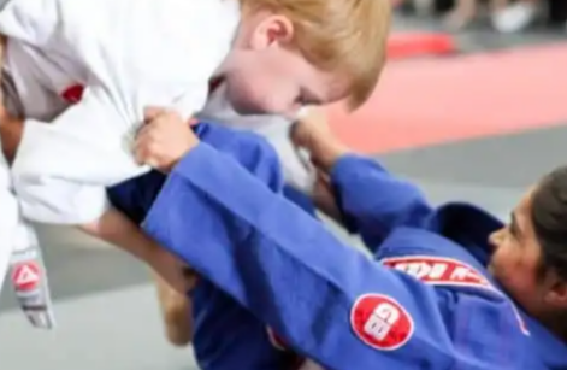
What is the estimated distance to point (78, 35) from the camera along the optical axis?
2144mm

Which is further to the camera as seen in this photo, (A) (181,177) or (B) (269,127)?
(B) (269,127)

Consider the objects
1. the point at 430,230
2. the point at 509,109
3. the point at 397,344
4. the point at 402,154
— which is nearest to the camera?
the point at 397,344

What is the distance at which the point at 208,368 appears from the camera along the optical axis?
89.6 inches

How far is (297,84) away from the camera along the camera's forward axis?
2224mm

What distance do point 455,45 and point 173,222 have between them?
7714 mm

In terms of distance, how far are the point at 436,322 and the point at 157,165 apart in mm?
419

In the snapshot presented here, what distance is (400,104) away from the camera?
670 cm

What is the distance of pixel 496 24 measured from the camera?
1117 centimetres

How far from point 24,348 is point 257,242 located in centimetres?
96

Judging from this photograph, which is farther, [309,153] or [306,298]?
[309,153]

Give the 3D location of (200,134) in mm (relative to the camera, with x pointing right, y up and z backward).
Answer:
(-119, 73, -2301)

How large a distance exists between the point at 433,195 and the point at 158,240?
2291 mm

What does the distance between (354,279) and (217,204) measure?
0.67ft

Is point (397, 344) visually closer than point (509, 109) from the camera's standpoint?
Yes

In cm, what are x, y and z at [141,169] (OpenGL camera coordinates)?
(-19, 2, -213)

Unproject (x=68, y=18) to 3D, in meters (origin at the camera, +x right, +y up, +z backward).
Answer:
(-0.29, 0.22, -2.17)

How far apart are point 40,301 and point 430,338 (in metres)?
0.61

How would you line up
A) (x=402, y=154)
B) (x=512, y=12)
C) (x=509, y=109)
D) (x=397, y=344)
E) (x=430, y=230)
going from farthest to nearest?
(x=512, y=12)
(x=509, y=109)
(x=402, y=154)
(x=430, y=230)
(x=397, y=344)

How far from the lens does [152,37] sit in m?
2.14

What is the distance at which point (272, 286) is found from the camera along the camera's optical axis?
207 cm

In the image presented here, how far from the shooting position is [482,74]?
7.91 meters

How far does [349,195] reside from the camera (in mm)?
2540
